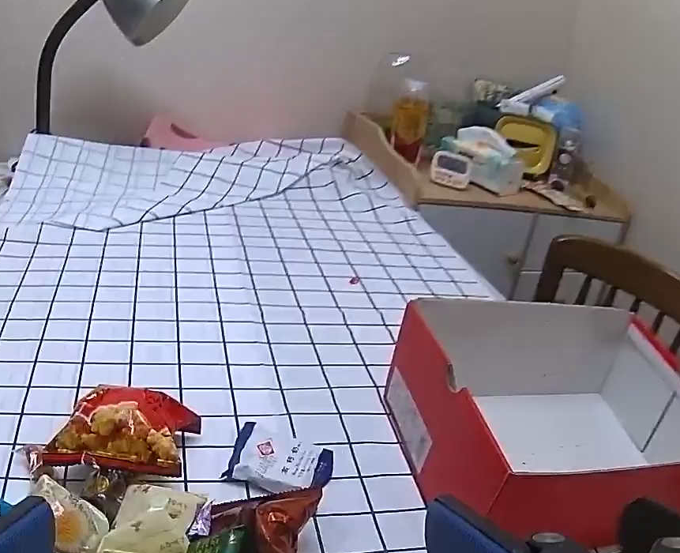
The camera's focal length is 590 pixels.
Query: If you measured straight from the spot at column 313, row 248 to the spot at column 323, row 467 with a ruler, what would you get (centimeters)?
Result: I'd say 42.8 cm.
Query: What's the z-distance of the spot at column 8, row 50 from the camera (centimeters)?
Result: Its depth is about 95.7 cm.
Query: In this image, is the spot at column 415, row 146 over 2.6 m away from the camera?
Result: no
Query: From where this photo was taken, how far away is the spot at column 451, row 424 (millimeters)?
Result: 423 mm.
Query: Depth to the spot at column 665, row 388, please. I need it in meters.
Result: Its depth is about 0.527 m.
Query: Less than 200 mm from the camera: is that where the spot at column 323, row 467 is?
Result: no
